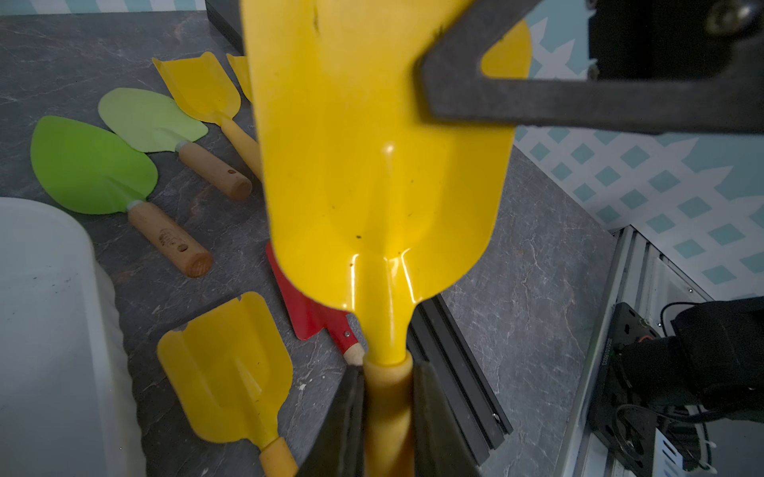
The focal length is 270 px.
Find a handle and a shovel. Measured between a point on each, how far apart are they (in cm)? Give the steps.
Handle: at (171, 239), depth: about 20.7 cm
Shovel: at (224, 356), depth: about 19.6 cm
Difference across the image: about 9.3 cm
Depth difference = 20.7 - 19.6 = 1.1 cm
Total distance = sqrt(difference across the image^2 + depth difference^2) = sqrt(9.3^2 + 1.1^2) = 9.4 cm
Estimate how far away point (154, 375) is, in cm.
18.9
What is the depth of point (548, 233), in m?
0.43
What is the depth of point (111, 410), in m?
0.13
